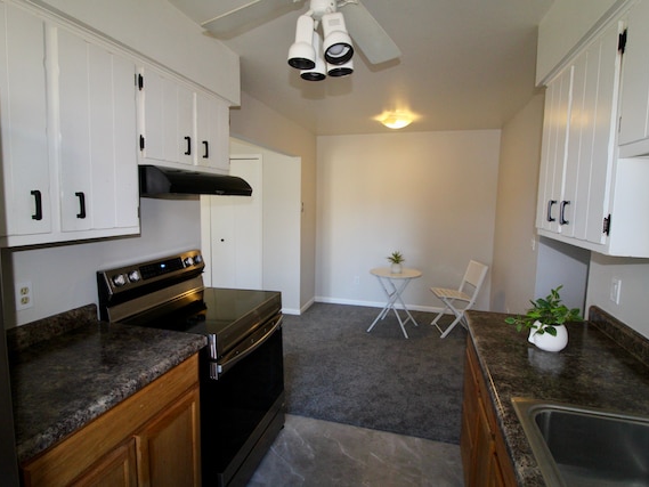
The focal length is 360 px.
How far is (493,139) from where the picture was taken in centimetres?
463

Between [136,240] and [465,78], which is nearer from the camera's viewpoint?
[136,240]

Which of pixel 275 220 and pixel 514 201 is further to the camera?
pixel 275 220

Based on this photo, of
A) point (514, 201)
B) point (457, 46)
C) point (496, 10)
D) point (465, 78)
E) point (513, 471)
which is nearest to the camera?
point (513, 471)

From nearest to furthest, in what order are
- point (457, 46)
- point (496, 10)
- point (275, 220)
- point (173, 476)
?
point (173, 476) → point (496, 10) → point (457, 46) → point (275, 220)

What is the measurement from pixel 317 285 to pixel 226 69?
3612 mm

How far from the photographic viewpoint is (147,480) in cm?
129

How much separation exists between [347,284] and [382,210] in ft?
3.90

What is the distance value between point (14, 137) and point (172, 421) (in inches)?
45.0

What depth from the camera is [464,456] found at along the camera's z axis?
191 centimetres

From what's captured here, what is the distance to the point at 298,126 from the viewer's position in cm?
446

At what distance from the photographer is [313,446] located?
2.28 m

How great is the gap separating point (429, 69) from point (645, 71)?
5.70 ft

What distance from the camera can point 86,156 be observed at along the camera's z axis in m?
1.45

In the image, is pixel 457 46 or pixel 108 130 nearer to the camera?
pixel 108 130

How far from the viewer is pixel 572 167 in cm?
156

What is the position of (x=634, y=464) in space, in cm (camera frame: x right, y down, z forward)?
(90, 64, 106)

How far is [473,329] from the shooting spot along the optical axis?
1.77 meters

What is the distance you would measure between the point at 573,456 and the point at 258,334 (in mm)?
1407

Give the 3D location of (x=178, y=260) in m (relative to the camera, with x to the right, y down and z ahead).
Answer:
(-0.90, 0.10, 2.24)

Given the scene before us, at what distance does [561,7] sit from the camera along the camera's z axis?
5.47 ft

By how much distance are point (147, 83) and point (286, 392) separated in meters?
2.31

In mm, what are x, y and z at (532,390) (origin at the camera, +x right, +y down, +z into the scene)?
(689, 488, 1215)
